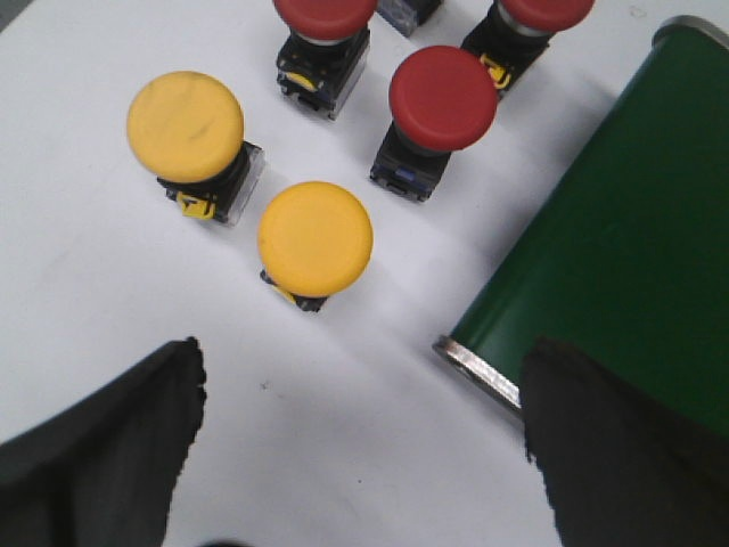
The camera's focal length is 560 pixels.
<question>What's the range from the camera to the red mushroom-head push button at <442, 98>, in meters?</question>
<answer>0.194 meters</answer>
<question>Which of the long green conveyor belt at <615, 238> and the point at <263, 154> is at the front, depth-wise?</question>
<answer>The long green conveyor belt at <615, 238></answer>
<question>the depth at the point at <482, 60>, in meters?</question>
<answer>0.241 meters</answer>
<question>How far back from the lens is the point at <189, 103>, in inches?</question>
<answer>7.4 inches</answer>
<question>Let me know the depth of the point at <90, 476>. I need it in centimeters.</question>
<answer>7.4 centimeters</answer>
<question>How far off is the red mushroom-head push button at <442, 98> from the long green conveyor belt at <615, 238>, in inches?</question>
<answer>3.1 inches</answer>
